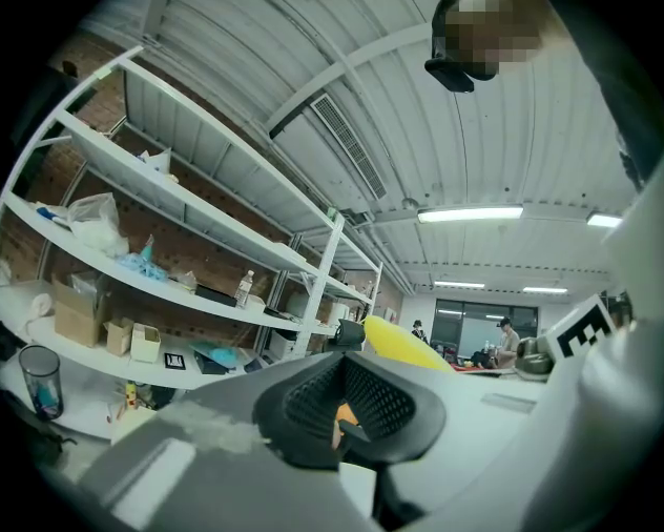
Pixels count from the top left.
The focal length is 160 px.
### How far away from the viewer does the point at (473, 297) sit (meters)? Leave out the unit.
3.706

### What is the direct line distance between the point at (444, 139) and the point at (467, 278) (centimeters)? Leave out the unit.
334.2

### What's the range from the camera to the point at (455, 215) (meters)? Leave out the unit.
1.381

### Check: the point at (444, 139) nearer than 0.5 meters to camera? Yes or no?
no

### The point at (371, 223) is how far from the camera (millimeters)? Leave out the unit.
2122

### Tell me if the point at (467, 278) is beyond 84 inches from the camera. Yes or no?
yes

